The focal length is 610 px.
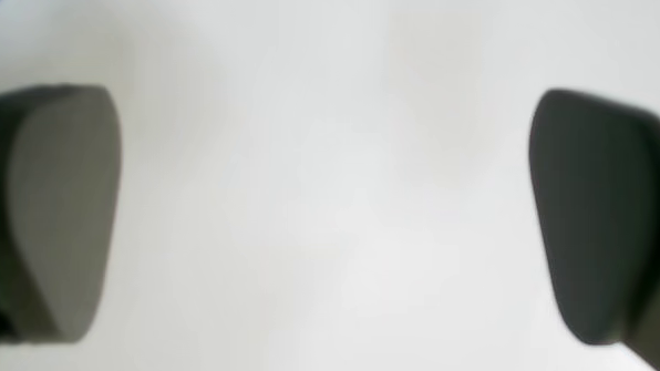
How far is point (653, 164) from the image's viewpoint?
0.237 ft

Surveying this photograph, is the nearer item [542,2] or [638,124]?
[638,124]

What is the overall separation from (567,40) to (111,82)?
17.6 centimetres

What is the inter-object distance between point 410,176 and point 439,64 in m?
0.042

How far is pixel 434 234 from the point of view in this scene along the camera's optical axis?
0.235 m

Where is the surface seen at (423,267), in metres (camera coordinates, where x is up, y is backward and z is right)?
(-0.031, -0.235, 0.036)

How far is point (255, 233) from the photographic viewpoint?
0.201 meters

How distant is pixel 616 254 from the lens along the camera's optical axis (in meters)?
0.078

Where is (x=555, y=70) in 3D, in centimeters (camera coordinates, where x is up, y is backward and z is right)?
(4.7, -24.5, 9.1)

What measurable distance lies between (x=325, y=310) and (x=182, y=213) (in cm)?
6.4

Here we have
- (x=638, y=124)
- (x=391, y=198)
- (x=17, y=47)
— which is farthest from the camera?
(x=391, y=198)

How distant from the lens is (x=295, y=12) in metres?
0.193

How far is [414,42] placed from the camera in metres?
0.214

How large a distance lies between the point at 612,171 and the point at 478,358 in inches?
7.58

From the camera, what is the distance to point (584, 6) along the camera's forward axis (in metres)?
0.245

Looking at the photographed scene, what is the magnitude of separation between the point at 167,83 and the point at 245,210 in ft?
0.157

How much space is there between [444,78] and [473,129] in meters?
0.024

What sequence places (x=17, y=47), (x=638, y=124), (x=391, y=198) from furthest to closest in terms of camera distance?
(x=391, y=198) → (x=17, y=47) → (x=638, y=124)

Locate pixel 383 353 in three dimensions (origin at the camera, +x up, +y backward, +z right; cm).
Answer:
(-6.4, -23.4, 2.0)

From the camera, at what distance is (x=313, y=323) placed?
0.218 meters

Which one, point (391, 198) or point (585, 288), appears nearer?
point (585, 288)

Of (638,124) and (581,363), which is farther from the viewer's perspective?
(581,363)

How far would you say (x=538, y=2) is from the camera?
0.769ft
